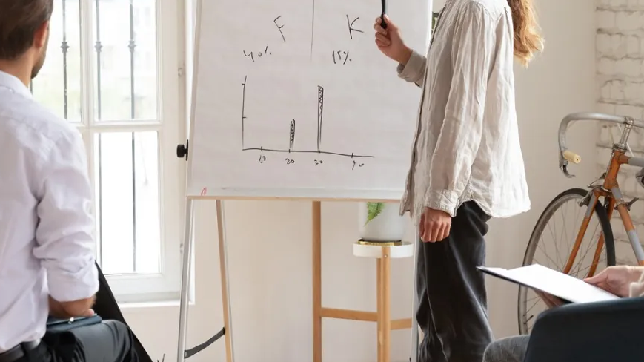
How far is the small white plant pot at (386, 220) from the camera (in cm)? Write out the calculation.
Edges: (361, 226), (405, 226)
Actual span ≈ 14.5 cm
Span in pixels = 405 − 361 = 44 px
Focal length ≈ 1170 px
Distance = focal length × actual span / span in pixels = 1170 × 14.5 / 44 = 385.6 cm
